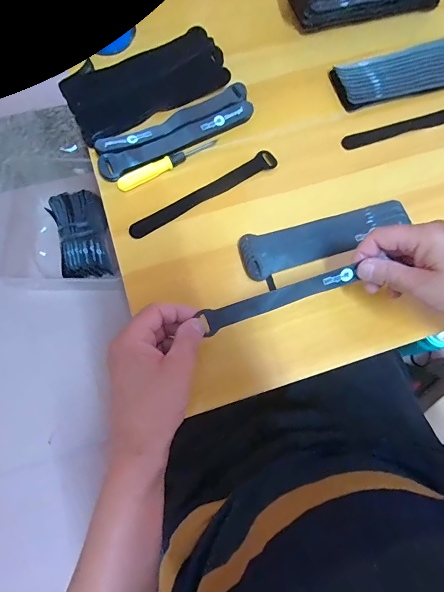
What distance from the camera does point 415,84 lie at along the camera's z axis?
47.0cm

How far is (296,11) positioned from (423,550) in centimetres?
63.1

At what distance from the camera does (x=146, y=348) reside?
0.301 m

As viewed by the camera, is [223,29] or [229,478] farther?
[223,29]

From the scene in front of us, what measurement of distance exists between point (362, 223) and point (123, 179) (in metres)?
0.287

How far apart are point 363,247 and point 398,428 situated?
239 mm

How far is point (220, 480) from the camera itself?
0.436 m

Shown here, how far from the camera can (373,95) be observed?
46.3 cm

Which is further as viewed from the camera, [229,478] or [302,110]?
[302,110]

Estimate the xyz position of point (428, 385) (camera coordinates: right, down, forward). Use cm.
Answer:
(41.0, 17.9, 72.5)

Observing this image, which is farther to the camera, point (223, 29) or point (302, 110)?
point (223, 29)

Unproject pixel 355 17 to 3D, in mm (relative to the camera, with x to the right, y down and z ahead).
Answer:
(179, -374, 490)

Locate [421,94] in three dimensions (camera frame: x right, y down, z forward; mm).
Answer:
(259, -262, 474)

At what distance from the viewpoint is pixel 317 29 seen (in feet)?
1.638

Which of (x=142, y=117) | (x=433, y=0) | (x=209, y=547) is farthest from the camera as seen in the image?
(x=433, y=0)

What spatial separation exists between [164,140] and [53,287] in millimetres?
661

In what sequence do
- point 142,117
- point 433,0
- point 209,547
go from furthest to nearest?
point 433,0 → point 142,117 → point 209,547

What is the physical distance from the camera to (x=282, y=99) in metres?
0.487

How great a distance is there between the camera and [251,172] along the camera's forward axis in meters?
0.446

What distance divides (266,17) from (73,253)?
24.04 inches

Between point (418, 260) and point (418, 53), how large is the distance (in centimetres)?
35.3

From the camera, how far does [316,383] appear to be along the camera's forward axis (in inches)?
18.81

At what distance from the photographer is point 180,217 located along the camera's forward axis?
0.437 meters
